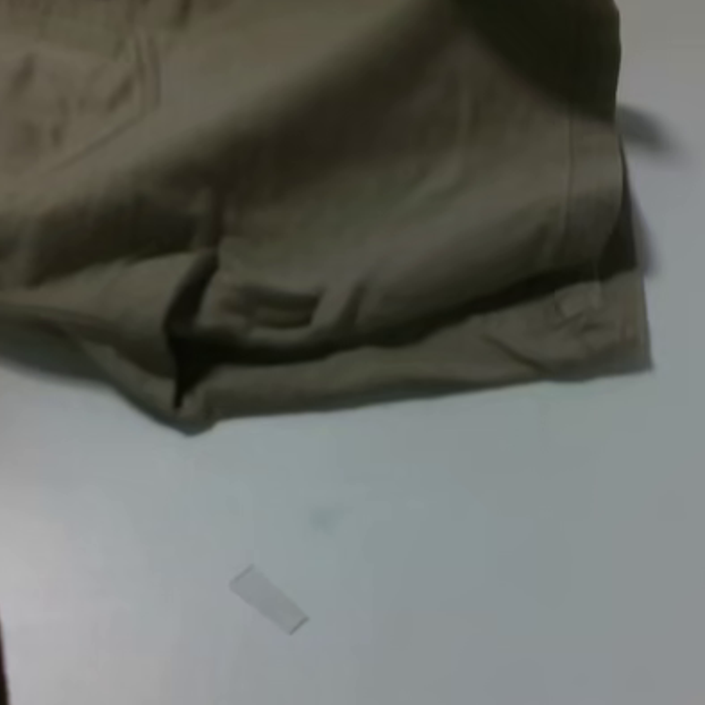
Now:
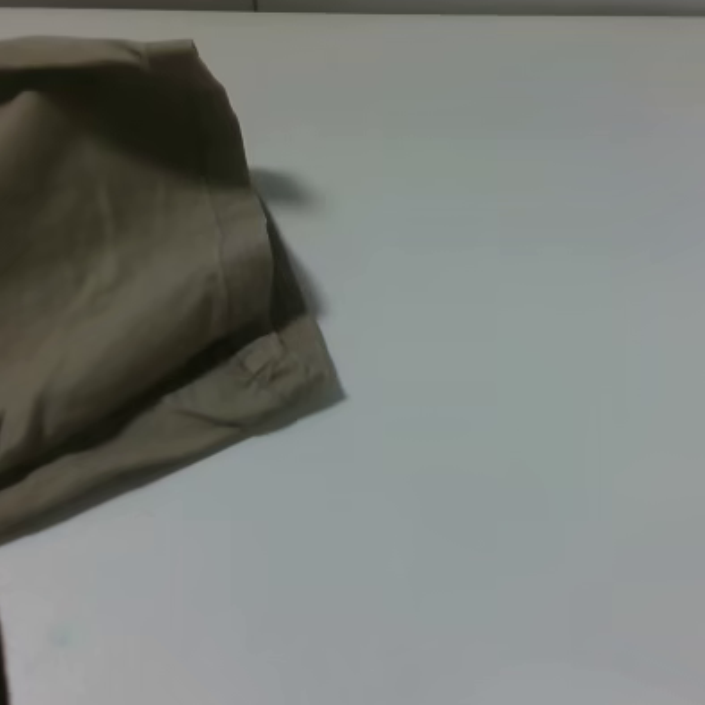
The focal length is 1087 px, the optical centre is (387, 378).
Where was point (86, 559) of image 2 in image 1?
[363, 452]
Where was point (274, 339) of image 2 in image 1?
[597, 288]
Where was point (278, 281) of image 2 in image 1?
[617, 229]
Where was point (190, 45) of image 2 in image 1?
out of view
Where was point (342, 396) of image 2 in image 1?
[648, 365]
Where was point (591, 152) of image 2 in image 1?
out of view
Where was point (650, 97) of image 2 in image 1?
out of view
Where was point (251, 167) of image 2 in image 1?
[619, 102]
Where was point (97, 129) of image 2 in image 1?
[480, 29]
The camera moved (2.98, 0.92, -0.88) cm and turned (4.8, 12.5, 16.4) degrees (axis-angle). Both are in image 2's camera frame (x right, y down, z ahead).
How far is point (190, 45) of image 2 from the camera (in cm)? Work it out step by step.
Match in image 1: out of view, so can't triangulate
Depth by eye: about 49.8 cm
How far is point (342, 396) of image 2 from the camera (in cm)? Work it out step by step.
Match in image 1: (648, 365)
Lens distortion: small
Without the rotation = (648, 365) rotated by (-4.8, -12.5, -16.4) degrees = (408, 416)
Shift in x = 408 - 342 = 66 px
Pixels from centre = 408 - 387 = 21 px
Depth = (focal length * move right - pixels from centre * move ahead) / shift = (1087 * 2.98 - 21 * (-0.88)) / 66 = (3239.26 - (-18.48)) / 66 = 3257.74 / 66 = 49.4 cm
